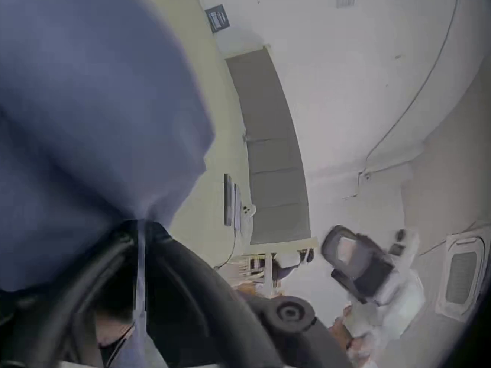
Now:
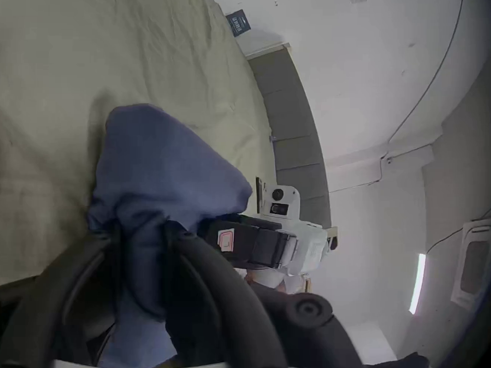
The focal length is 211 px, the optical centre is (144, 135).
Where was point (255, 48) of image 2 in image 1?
[233, 48]
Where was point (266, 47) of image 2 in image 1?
[245, 47]
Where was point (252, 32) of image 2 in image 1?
[231, 30]
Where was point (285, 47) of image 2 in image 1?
[265, 47]
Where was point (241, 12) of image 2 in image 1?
[221, 7]
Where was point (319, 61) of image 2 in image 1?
[301, 67]
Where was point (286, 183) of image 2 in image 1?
[262, 187]
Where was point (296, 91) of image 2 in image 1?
[275, 91]
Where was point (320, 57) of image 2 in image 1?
[302, 62]
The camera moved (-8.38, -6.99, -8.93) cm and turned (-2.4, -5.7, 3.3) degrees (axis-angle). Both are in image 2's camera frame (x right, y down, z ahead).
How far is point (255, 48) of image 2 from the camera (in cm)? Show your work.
In image 1: (233, 48)
Lens distortion: too large to triangulate
Estimated depth ≈ 129.1 cm
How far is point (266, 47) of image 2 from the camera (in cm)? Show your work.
In image 1: (245, 47)
Lens distortion: too large to triangulate
Estimated depth ≈ 123.1 cm
